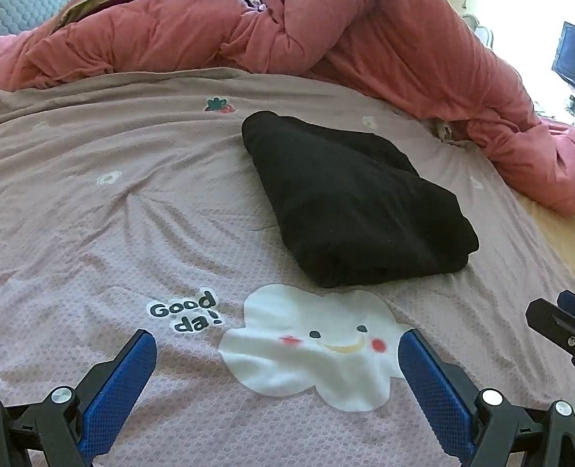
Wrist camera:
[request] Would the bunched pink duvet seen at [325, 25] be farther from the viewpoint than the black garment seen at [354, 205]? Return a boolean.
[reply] True
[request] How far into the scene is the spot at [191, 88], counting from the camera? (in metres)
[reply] About 0.488 m
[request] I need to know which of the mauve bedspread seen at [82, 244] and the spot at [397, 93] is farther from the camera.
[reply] The spot at [397, 93]
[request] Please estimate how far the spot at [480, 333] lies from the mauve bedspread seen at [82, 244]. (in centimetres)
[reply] About 35.3 cm
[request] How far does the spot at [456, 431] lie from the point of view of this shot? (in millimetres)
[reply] About 59 mm
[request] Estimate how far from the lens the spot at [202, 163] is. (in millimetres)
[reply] About 333 mm
